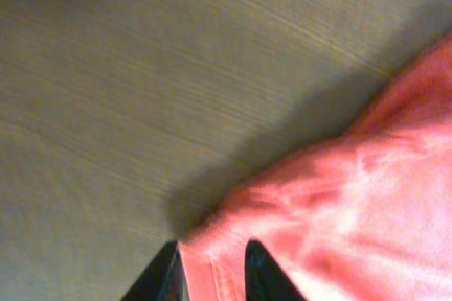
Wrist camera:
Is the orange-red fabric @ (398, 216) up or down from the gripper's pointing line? down
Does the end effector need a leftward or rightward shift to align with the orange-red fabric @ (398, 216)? right
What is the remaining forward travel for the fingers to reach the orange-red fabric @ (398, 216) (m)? 0.085
